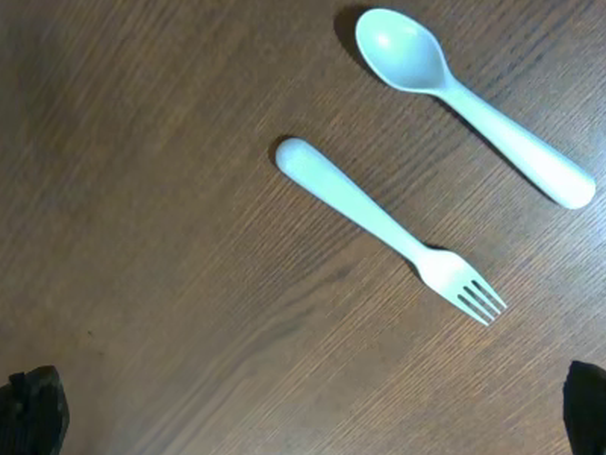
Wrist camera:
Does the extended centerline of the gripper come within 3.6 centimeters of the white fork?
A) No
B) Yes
A
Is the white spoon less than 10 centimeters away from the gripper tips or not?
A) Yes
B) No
B
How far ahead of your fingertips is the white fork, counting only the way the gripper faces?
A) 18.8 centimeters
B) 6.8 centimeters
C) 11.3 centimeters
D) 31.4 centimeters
A
